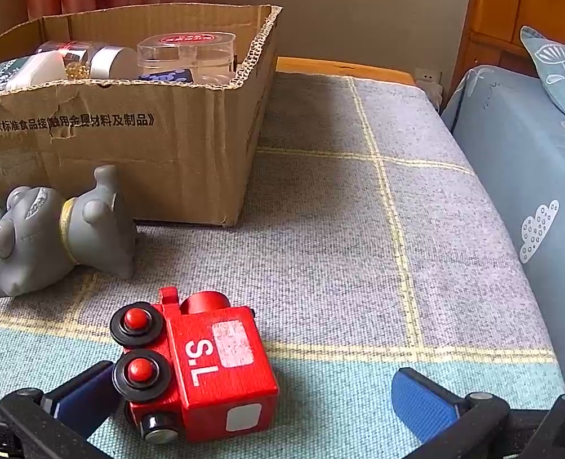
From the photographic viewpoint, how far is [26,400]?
2.99 inches

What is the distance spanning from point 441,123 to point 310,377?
27.7 cm

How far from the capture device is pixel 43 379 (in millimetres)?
139

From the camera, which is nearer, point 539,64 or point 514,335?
point 514,335

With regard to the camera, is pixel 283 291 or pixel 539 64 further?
pixel 539 64

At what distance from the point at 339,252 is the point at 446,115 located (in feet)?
3.331

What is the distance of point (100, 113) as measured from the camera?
6.59 inches

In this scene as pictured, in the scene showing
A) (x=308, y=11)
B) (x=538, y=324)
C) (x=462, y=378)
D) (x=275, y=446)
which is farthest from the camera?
(x=308, y=11)

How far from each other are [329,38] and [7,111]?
1.142 m

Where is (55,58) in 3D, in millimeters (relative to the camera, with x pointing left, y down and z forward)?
(161, -129, 254)

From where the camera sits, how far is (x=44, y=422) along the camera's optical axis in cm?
6.9

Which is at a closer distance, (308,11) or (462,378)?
(462,378)

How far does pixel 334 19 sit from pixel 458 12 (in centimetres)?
37.3

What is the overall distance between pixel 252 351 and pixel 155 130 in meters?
0.104

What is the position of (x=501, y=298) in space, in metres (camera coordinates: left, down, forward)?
(-0.112, 0.033, 0.191)

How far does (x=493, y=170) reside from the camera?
32.43 inches

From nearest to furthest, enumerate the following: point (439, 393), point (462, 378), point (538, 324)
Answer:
point (439, 393) → point (462, 378) → point (538, 324)

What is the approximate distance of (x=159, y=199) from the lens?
19.6 cm

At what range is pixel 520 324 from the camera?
0.179m

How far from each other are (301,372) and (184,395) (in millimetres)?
55

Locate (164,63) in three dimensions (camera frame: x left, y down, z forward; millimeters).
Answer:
(83, -122, 278)

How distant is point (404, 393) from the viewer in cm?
12.2

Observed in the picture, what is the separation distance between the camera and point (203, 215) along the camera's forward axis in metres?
0.203
